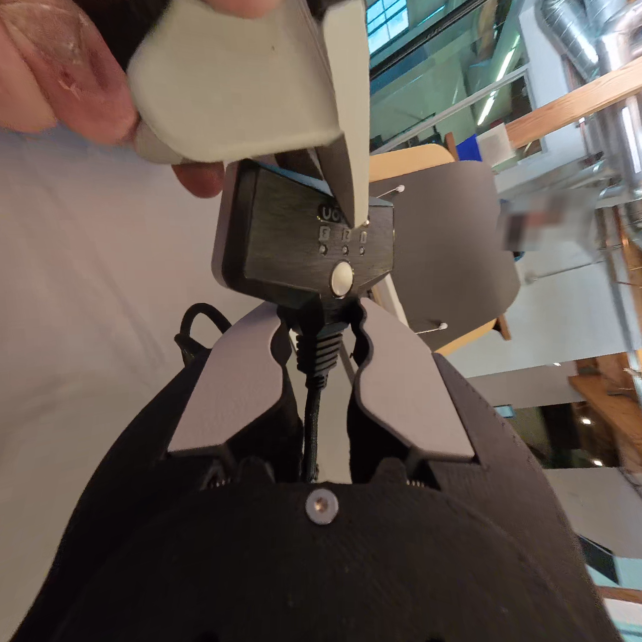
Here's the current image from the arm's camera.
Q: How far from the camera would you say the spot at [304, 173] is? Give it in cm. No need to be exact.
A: Close to 11 centimeters.
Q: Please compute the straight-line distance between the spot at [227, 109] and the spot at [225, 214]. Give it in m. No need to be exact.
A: Looks like 0.03 meters.
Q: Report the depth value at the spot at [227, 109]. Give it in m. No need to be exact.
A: About 0.06 meters from the camera.
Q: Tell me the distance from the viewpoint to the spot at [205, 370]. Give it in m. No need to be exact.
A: 0.08 meters or so.
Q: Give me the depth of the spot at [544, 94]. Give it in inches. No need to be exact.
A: 116 inches from the camera.
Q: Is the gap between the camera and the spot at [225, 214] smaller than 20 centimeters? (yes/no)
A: Yes
